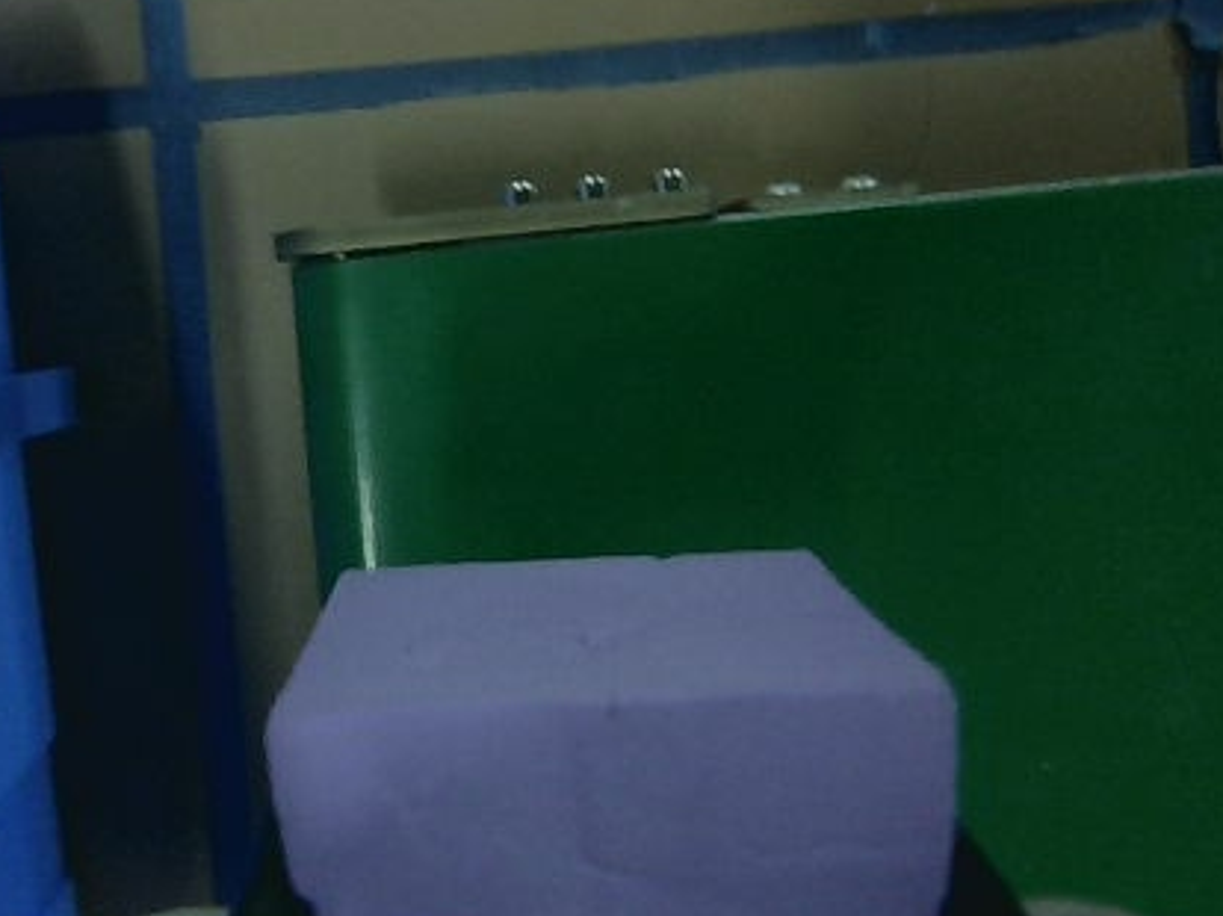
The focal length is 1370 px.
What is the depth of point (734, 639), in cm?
14.4
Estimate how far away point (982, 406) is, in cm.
24.9
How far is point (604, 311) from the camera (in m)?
0.247
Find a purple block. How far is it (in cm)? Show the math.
Position in the image: (607, 793)
Endpoints: (273, 797), (955, 797)
Size in pixels = 955 - 273 = 682 px
Real size ≈ 6.4 cm
Depth = focal length · real size / size in pixels = 1370 · 6.4 / 682 = 12.9 cm
